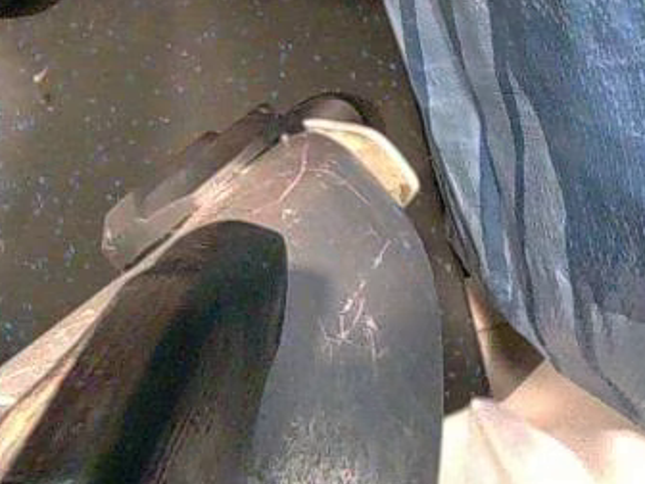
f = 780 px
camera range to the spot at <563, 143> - 22 cm
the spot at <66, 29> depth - 62 cm
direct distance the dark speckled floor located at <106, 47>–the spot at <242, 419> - 59 cm
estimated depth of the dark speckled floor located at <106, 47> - 63 cm
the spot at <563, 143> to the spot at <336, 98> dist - 40 cm
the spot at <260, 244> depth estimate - 10 cm
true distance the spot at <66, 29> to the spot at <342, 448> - 57 cm
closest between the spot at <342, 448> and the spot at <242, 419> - The spot at <242, 419>
